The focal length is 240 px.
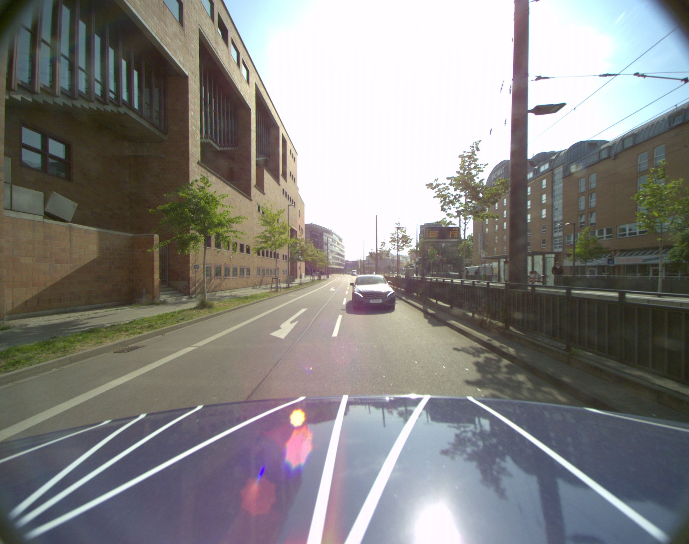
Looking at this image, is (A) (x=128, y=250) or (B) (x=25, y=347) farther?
(A) (x=128, y=250)

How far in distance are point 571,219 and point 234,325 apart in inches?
2038

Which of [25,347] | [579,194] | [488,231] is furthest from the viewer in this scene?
[488,231]

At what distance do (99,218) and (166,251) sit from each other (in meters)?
3.20

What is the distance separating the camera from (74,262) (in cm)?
917

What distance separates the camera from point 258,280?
23.9 metres

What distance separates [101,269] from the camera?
10.1 metres

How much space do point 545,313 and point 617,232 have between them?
43990 mm

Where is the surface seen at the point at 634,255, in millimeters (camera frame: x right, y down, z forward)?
(35584, -2383, 29780)

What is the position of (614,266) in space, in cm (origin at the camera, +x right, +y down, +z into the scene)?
(3155, -102, 2840)

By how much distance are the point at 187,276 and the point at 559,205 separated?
180 feet

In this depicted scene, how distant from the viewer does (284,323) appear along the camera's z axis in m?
8.42

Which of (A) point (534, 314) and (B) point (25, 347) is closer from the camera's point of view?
(A) point (534, 314)

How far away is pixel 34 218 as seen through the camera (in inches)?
316

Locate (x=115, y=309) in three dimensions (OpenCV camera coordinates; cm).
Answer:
(-1014, 151, 1065)

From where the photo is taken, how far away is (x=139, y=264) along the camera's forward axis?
11502 millimetres

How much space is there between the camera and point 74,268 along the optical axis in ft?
30.1

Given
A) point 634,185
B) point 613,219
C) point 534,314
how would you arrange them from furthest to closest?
point 613,219, point 634,185, point 534,314

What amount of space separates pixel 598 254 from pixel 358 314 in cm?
3798

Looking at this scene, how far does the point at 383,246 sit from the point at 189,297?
23550mm

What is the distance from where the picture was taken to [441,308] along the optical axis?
8644mm

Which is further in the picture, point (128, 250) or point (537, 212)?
point (537, 212)

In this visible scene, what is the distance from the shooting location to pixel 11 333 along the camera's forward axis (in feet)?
21.6
